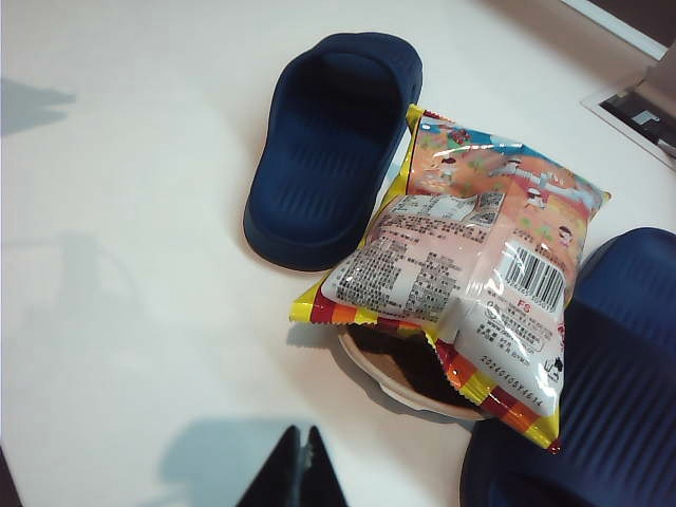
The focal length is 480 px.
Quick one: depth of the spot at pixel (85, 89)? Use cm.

Approximately 42.5cm.

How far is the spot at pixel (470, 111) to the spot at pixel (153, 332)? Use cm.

Around 34.8cm, point to point.

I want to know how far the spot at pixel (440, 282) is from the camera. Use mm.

It's 224mm away.

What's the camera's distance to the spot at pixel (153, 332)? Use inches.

Its depth is about 11.8in.

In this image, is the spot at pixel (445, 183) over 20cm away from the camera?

Yes.

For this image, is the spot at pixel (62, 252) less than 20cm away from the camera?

No.

